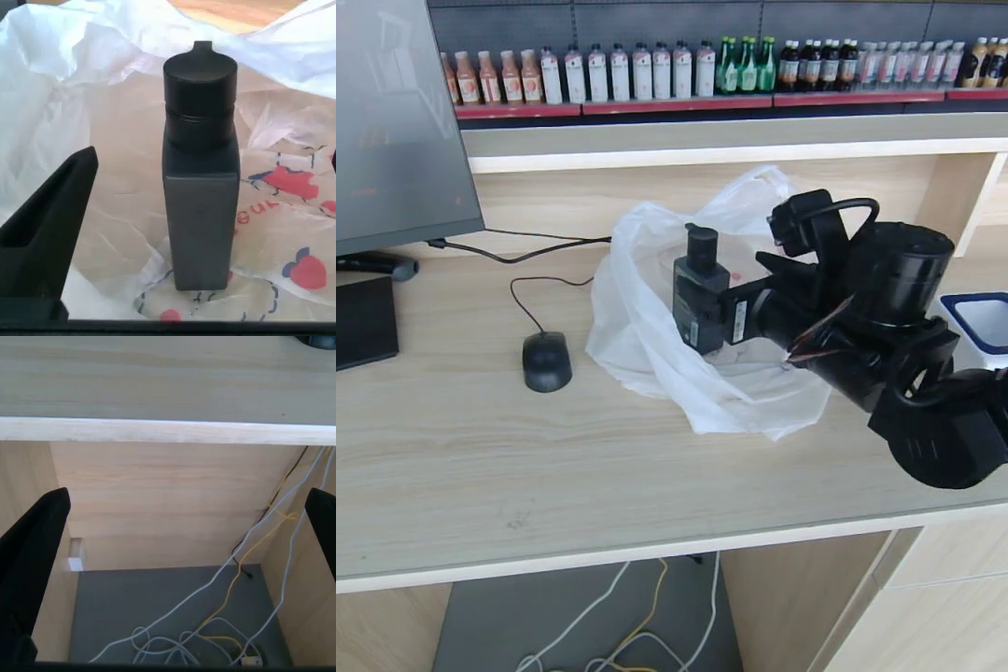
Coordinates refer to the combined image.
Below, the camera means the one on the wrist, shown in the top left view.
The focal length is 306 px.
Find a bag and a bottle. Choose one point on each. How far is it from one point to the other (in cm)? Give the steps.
Bag: pixel (36, 112), depth ≈ 14.8 cm
Bottle: pixel (200, 206), depth ≈ 13.6 cm
Offset in the image plane ≈ 9.1 cm
Depth offset = 14.8 − 13.6 = 1.2 cm
Total distance = √(offset in the image plane² + depth offset²) = √(9.1² + 1.2²) = 9.2 cm
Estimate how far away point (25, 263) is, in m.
0.069
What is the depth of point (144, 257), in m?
0.206
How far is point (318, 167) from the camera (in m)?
0.266
